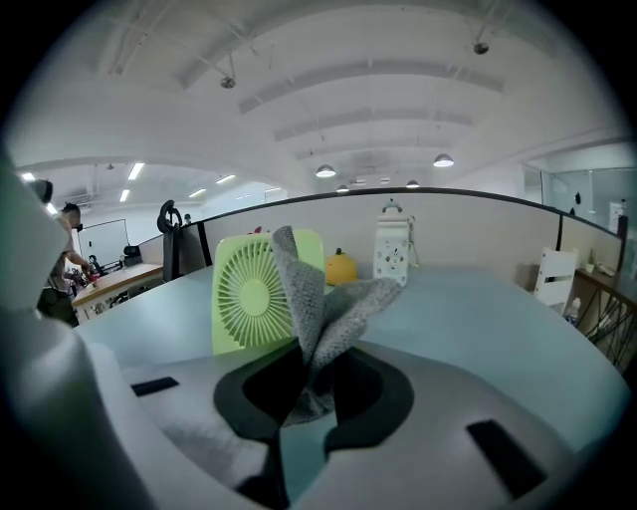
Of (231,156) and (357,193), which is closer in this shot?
(357,193)

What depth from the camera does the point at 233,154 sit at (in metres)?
2.553

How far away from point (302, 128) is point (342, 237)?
4285mm

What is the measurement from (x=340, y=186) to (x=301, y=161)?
1.891m

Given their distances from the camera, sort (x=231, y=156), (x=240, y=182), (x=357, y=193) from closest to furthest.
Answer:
(x=357, y=193) → (x=231, y=156) → (x=240, y=182)

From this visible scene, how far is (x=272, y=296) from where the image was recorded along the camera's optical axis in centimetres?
13.1

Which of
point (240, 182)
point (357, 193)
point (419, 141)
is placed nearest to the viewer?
point (357, 193)

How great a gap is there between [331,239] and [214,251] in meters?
0.648

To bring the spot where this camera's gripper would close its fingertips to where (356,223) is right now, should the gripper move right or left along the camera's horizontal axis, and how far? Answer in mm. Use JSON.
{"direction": "right", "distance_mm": 129}

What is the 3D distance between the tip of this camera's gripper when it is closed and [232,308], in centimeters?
8.9

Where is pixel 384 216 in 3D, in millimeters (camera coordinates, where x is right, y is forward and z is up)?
(136, 291, 86)

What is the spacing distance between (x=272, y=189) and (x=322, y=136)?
250.7 cm

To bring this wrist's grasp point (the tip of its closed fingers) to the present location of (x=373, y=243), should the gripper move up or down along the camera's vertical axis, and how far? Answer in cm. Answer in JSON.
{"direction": "up", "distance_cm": 10.0}

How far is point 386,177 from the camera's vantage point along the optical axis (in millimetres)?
5130

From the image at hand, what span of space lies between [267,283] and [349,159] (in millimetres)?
6039

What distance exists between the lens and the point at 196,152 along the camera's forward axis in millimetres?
1827

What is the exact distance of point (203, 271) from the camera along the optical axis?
601 millimetres

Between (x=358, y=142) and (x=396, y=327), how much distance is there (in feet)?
17.393

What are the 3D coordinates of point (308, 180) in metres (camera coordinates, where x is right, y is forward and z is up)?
(-0.462, 5.882, 3.256)

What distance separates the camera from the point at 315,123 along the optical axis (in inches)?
118.78

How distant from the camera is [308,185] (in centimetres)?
601.4

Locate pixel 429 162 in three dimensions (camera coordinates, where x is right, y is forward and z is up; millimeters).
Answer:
(4138, 4299, 3574)

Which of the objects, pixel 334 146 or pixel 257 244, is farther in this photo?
pixel 334 146

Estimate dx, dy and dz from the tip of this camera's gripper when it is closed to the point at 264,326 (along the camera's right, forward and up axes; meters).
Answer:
(-0.044, 0.023, -0.011)

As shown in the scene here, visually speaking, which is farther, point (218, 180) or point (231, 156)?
point (218, 180)

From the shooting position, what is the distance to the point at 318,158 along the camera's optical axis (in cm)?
467.6

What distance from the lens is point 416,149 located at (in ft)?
12.349
